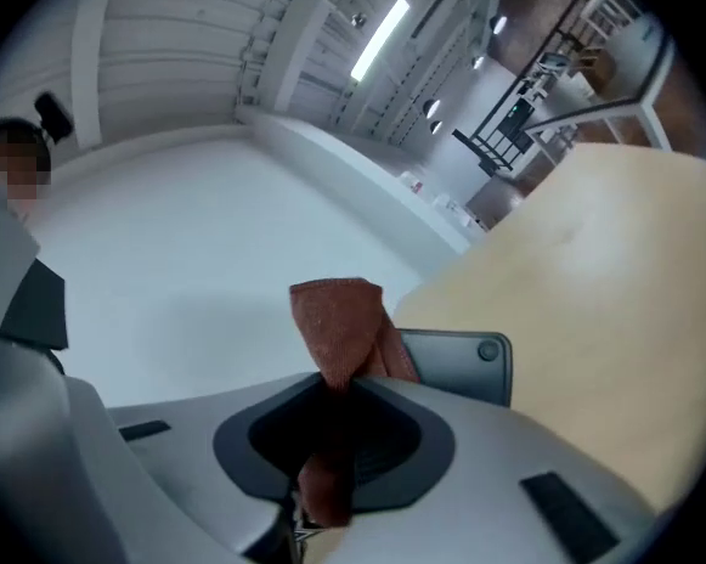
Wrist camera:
(1) Estimate the distance from the camera to point (x=214, y=220). Reply in plain English.
Solution: I'd estimate 696 millimeters.
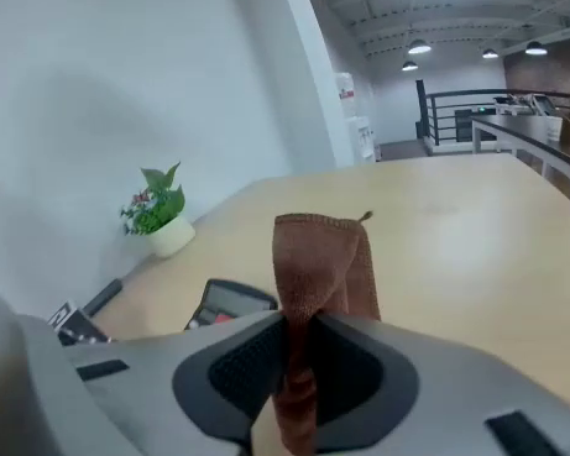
(2) Estimate the distance from the camera to the cloth at (x=323, y=258). Reply in plain English.
Solution: I'd estimate 99 millimeters.
